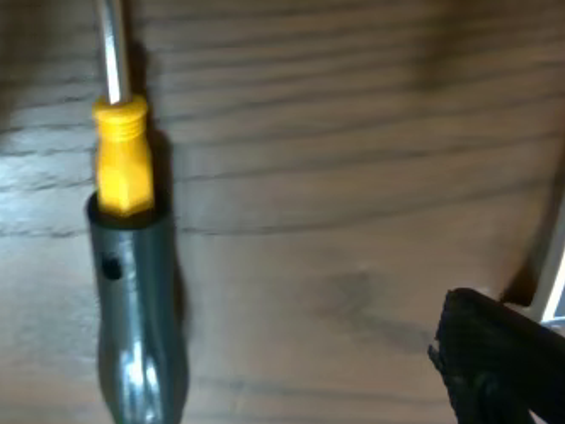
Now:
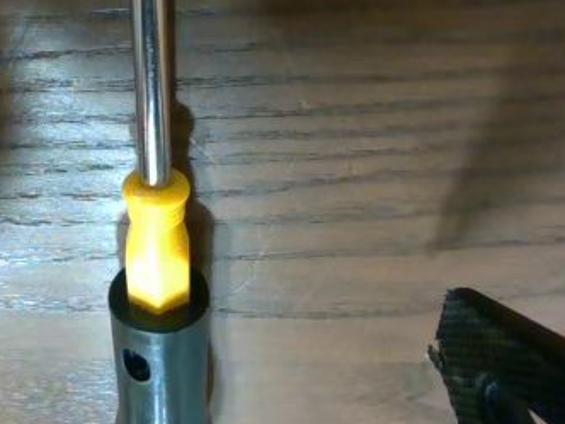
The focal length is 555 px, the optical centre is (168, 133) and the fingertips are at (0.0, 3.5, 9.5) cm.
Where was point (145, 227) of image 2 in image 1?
[111, 138]
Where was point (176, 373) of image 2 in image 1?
[145, 271]
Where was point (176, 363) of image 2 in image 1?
[144, 261]
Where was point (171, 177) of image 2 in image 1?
[130, 97]
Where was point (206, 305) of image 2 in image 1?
[170, 220]
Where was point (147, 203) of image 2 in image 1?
[111, 116]
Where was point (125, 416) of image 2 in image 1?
[105, 318]
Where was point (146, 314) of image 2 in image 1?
[116, 217]
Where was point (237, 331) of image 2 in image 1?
[201, 249]
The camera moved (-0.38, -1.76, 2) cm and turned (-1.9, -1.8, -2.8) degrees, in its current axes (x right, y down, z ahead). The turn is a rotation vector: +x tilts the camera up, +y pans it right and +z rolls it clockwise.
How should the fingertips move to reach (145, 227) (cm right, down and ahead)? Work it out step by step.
Same point in image 1: (111, 138)
Lens distortion: small
Without the rotation = (111, 138) rotated by (1.9, 1.8, 2.8) degrees = (129, 117)
Shift in y = 117 - 227 = -110 px
Pixels from centre = 117 - 133 = -16 px
Depth = (focal length * move down - pixels from centre * move ahead) / shift = (555 * (-1.76) - (-16) * 2) / (-110) = (-976.8 - (-32)) / (-110) = -944.8 / (-110) = 8.6 cm
Right of the camera = (x - centre x) * depth / focal length = (145 - 168) * 8.6 / 555 = -0.4 cm
Down from the camera = (y - centre y) * depth / focal length = (227 - 133) * 8.6 / 555 = 1.5 cm
Offset = (right, down, depth) - fingertips = (-0.4, 1.5, 8.6) - (0.0, 3.5, 9.5) = (-0.4, -2.0, -0.9) cm
Between the fingers? no
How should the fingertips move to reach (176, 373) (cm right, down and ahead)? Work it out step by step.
Same point in image 1: (145, 271)
Lens distortion: small
Without the rotation = (145, 271) rotated by (1.9, 1.8, 2.8) degrees = (156, 251)
Shift in y = 251 - 373 = -122 px
Pixels from centre = 251 - 133 = 118 px
Depth = (focal length * move down - pixels from centre * move ahead) / shift = (555 * (-1.76) - 118 * 2) / (-122) = (-976.8 - 236) / (-122) = -1212.8 / (-122) = 9.9 cm
Right of the camera = (x - centre x) * depth / focal length = (176 - 168) * 9.9 / 555 = 0.1 cm
Down from the camera = (y - centre y) * depth / focal length = (373 - 133) * 9.9 / 555 = 4.3 cm
Offset = (right, down, depth) - fingertips = (0.1, 4.3, 9.9) - (0.0, 3.5, 9.5) = (0.1, 0.8, 0.4) cm
Between the fingers? yes
